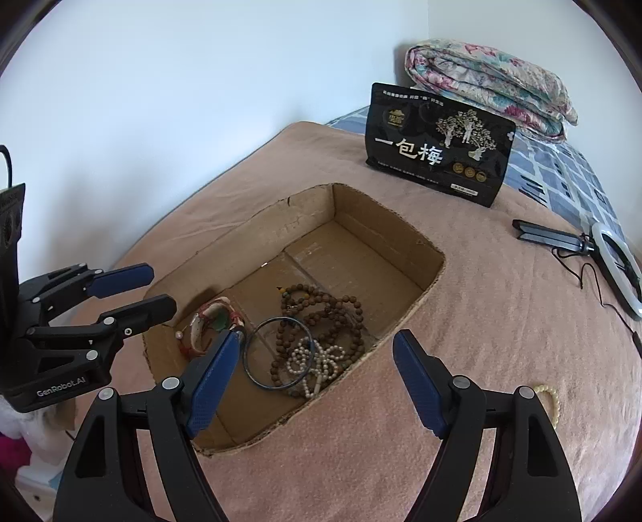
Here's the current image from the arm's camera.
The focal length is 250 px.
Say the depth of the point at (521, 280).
Depth: 9.3 inches.
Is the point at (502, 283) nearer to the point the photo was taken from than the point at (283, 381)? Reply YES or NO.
NO
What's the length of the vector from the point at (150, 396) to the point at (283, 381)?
~6.0 inches
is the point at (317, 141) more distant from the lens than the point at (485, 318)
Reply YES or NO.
YES
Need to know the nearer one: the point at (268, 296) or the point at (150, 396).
The closer one is the point at (150, 396).
